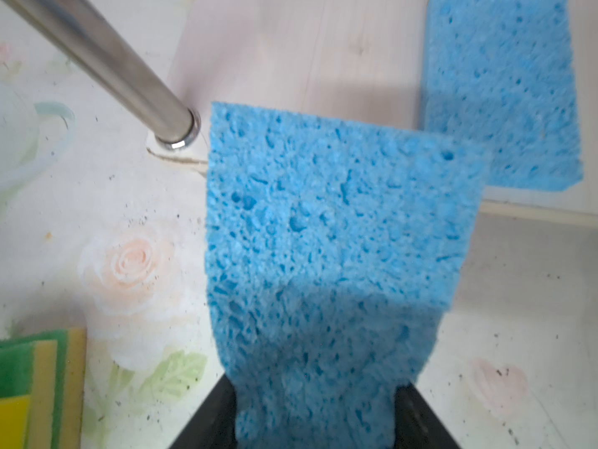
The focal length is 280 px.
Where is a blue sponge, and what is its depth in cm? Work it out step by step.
Location: (332, 236)
Opposite edges: (207, 276), (447, 309)
Size in pixels = sqrt((447 - 207)^2 + (309 - 276)^2) = 242 px
True size: about 6.5 cm
Depth = focal length * true size / size in pixels = 280 * 6.5 / 242 = 7.5 cm
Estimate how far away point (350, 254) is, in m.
0.074
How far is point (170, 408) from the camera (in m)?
0.200
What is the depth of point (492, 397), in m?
0.183
